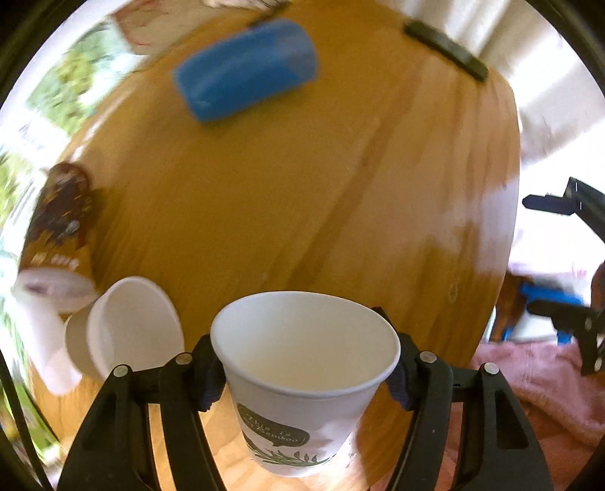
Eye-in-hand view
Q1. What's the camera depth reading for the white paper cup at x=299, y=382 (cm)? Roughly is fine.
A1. About 6 centimetres

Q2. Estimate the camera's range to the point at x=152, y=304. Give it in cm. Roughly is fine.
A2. About 14 centimetres

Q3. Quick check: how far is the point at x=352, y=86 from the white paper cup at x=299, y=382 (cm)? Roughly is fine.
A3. About 24 centimetres

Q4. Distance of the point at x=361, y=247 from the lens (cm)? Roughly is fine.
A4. About 16 centimetres

